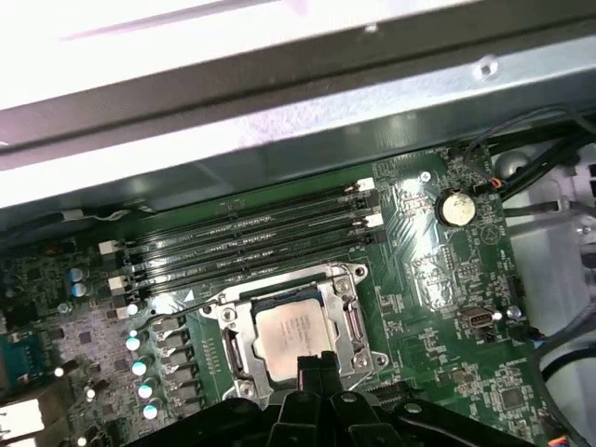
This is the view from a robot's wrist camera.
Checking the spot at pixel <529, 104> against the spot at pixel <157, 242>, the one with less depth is the spot at pixel <529, 104>.
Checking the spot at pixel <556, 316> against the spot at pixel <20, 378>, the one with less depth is the spot at pixel <20, 378>.
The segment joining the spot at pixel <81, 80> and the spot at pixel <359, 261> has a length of 8.2in.
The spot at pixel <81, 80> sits 9.2in from the camera.
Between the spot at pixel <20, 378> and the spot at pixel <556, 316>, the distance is 13.1in.
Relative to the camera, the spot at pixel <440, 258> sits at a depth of 8.9in.
